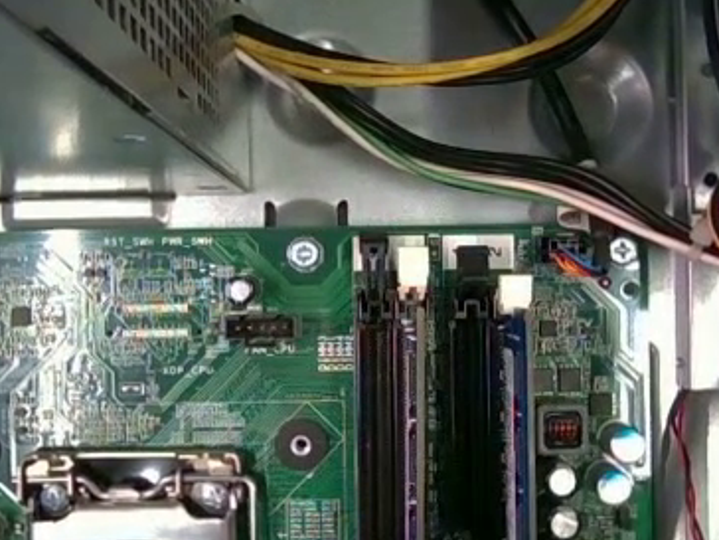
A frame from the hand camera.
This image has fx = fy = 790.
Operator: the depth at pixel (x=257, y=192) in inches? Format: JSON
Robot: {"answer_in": 7}
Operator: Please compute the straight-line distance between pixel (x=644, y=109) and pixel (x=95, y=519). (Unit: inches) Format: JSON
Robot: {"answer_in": 6}
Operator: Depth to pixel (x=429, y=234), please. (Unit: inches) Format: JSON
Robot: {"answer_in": 7}
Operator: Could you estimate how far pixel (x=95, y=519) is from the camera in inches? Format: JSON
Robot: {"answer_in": 7}
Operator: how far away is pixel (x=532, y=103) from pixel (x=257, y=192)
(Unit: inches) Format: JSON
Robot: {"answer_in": 3}
